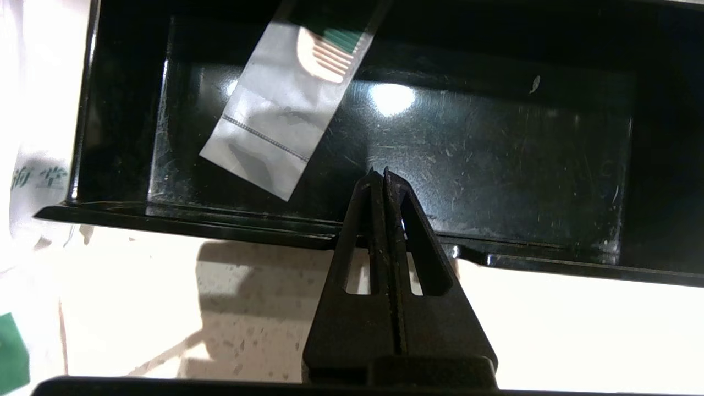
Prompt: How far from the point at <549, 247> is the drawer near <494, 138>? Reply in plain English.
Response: I'd say 2.1 inches.

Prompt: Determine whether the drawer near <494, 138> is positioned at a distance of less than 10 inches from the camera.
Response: Yes.

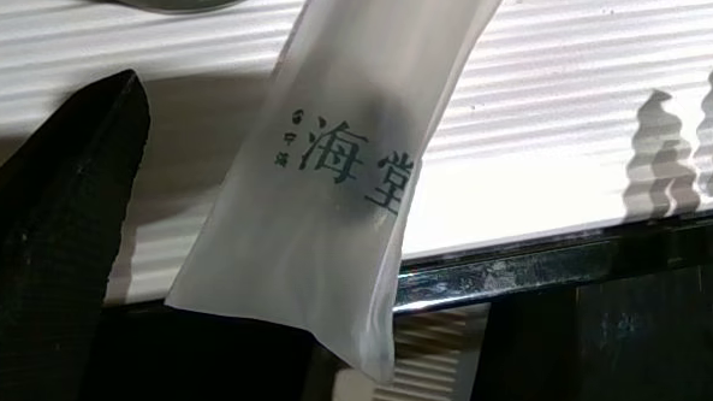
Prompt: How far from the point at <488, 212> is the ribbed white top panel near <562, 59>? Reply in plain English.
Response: I'd say 1.2 inches.

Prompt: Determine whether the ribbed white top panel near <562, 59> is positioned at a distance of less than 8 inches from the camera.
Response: Yes.

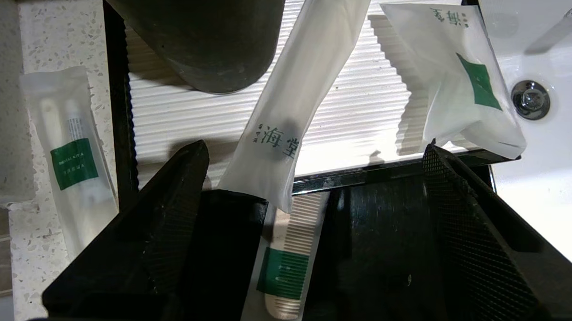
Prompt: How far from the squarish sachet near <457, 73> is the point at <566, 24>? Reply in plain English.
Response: I'd say 14.0 inches.

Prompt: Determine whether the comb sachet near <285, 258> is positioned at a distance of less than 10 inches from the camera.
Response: Yes.

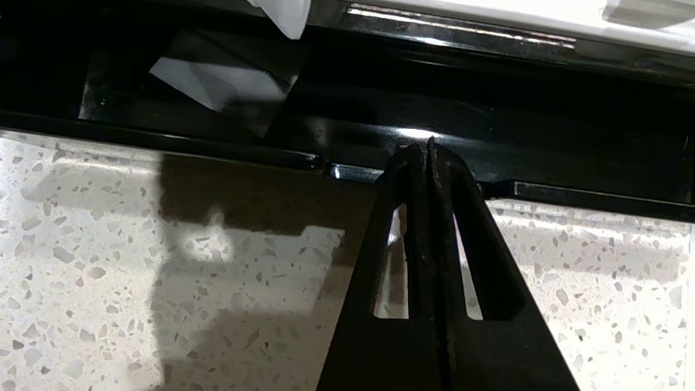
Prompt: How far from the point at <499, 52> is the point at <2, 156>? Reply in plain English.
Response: I'd say 6.2 inches.

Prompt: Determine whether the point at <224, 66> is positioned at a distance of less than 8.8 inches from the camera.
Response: Yes.

